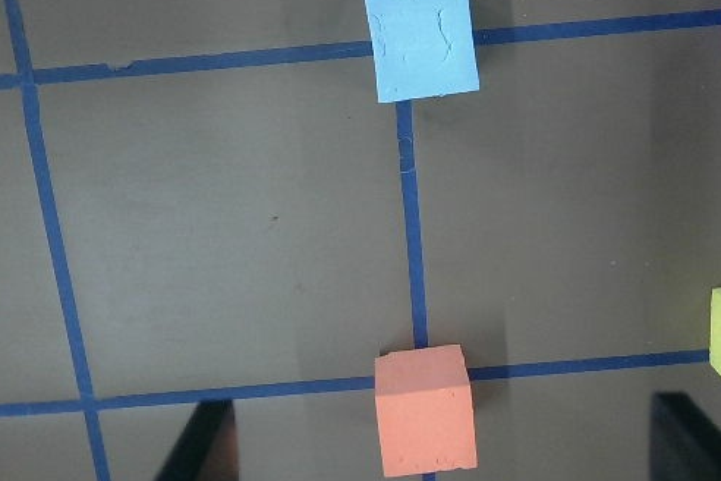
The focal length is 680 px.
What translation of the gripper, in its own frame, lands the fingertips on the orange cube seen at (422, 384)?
Right by 0.9 centimeters, down by 11.3 centimeters, forward by 26.6 centimeters
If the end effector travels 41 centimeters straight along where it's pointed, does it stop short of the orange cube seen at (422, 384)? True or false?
False
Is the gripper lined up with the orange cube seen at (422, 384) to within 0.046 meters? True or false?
False
